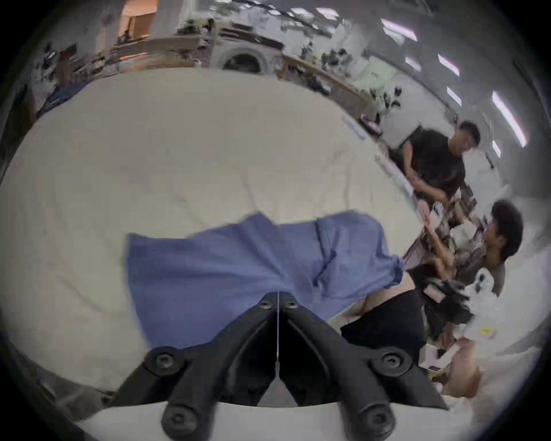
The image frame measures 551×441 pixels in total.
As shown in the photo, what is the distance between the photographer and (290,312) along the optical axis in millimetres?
77

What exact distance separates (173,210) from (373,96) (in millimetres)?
4538

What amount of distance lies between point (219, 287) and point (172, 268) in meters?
0.057

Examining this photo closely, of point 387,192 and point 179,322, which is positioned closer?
point 179,322

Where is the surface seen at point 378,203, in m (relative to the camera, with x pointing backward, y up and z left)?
(-0.436, 0.052, -0.315)

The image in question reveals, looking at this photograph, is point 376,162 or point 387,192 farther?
point 376,162

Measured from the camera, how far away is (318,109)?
2.279 ft

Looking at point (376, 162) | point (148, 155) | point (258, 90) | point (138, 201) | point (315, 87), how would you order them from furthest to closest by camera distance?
1. point (315, 87)
2. point (376, 162)
3. point (258, 90)
4. point (148, 155)
5. point (138, 201)

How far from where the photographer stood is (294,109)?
54.3cm

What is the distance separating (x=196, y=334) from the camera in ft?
0.412

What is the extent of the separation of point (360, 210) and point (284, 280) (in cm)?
27.9

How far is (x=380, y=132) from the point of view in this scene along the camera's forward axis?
9.993 feet

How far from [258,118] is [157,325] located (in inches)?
19.19

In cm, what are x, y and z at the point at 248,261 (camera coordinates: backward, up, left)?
(-19.4, -4.9, 3.4)

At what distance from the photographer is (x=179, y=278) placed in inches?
5.87

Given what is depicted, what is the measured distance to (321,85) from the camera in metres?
3.111

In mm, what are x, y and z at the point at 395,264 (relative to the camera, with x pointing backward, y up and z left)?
(-263, -87, -237)

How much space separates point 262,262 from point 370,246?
21.0 centimetres

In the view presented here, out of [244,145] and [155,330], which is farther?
[244,145]

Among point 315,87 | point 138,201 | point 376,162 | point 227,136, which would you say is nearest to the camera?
point 138,201

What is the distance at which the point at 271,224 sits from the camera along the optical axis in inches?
9.33

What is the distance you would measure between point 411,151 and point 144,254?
1475mm

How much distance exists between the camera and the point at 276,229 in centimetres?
23.5
